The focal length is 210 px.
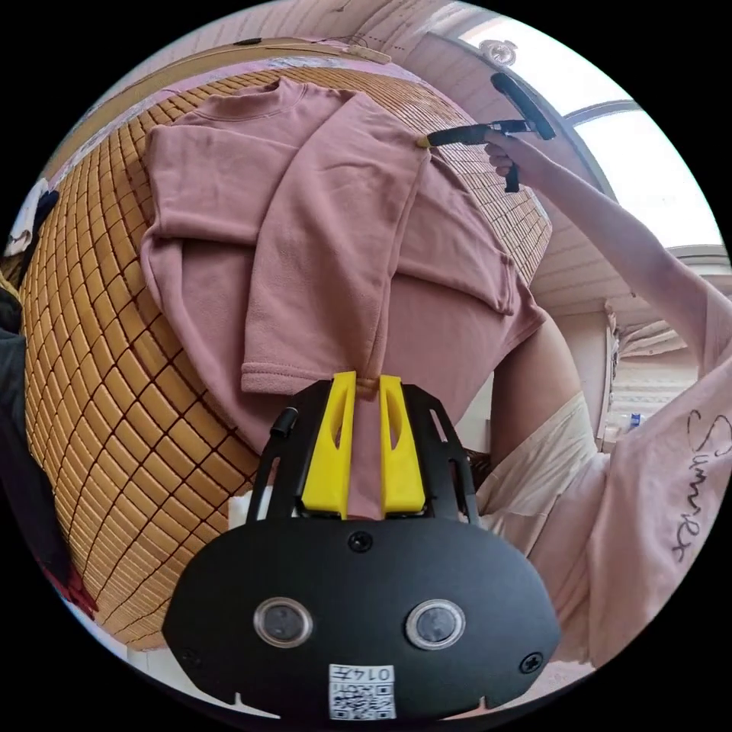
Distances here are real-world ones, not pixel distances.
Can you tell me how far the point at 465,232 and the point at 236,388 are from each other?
369mm

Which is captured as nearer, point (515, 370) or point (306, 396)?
point (306, 396)

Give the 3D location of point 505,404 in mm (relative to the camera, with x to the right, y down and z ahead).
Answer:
(266, 60, 370)

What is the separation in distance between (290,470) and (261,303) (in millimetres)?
136

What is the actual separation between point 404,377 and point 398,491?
0.552 feet

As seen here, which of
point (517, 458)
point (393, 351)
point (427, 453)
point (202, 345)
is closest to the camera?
point (427, 453)

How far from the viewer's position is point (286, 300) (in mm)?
161

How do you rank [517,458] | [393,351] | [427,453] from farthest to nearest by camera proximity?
1. [517,458]
2. [393,351]
3. [427,453]

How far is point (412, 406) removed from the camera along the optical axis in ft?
0.32

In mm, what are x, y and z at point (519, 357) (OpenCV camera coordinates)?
(301, -34, 368)

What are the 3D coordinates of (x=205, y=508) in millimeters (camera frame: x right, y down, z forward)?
(-156, 127, 142)

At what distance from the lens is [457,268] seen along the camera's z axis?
256 millimetres

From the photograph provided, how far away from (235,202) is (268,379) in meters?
0.18

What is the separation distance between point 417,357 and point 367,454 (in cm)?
11.5

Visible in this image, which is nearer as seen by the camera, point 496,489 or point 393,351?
point 393,351

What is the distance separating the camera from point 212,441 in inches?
5.92

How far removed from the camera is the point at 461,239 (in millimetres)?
267

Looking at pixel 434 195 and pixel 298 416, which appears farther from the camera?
pixel 434 195

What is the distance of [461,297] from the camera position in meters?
0.26

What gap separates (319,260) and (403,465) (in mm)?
170

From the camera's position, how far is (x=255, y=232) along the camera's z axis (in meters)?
0.15

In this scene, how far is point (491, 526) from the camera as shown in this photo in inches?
10.58

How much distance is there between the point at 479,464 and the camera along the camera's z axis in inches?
14.71
